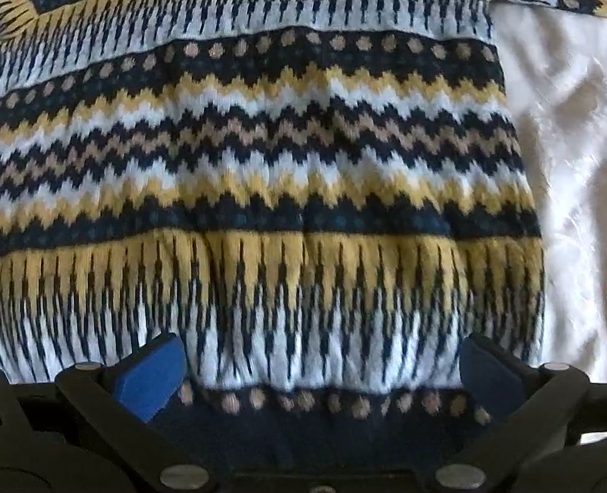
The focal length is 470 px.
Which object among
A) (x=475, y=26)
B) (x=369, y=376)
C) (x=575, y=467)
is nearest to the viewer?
(x=575, y=467)

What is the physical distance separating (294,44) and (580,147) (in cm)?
19.6

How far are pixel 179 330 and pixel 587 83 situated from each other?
12.38 inches

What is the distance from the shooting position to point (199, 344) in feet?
0.791

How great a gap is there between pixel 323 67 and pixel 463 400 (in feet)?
0.697

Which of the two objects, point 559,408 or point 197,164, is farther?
point 197,164

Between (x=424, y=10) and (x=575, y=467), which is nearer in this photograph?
(x=575, y=467)

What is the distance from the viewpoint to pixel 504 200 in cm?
24.7

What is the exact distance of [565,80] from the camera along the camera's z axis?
0.275m

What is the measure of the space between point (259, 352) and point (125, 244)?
10.1 cm

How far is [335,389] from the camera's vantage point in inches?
9.65

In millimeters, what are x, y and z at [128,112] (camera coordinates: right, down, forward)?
(-115, -87, 282)

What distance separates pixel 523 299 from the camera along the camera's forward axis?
0.765ft

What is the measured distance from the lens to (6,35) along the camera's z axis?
30.8 cm

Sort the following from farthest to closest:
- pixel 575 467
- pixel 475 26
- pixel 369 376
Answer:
pixel 475 26, pixel 369 376, pixel 575 467

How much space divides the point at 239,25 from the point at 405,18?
11.2 centimetres

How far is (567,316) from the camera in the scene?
0.242 meters

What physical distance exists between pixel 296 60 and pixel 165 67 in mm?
92

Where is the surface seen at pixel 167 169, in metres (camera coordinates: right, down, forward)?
(-0.082, -0.046, 0.271)

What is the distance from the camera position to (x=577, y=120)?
0.264 meters

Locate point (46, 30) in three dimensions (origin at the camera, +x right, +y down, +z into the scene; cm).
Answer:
(-21.3, -17.4, 31.1)

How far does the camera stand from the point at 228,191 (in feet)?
0.838
